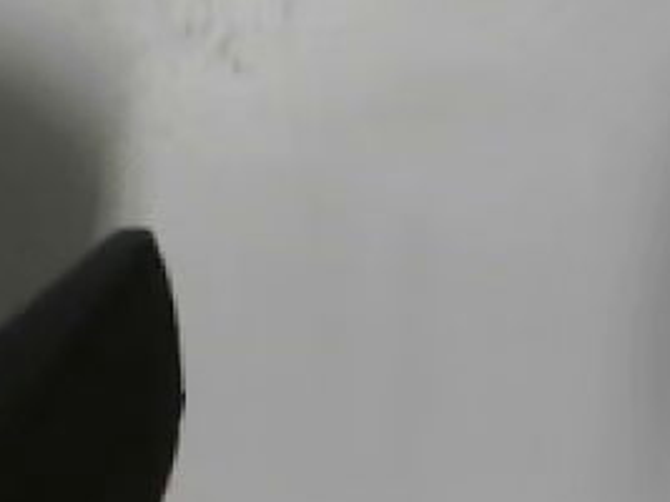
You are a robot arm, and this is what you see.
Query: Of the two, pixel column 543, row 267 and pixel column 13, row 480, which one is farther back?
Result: pixel column 543, row 267
